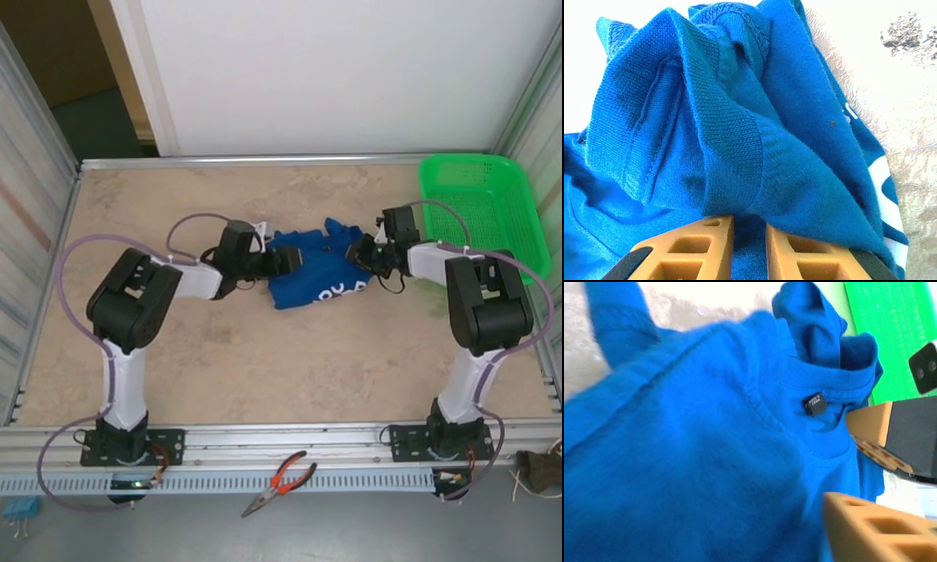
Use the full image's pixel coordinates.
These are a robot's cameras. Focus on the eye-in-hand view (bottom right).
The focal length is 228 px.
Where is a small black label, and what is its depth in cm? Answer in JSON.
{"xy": [814, 404], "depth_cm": 15.3}
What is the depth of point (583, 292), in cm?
9.5
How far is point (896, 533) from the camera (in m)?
0.072
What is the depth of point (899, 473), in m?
0.195
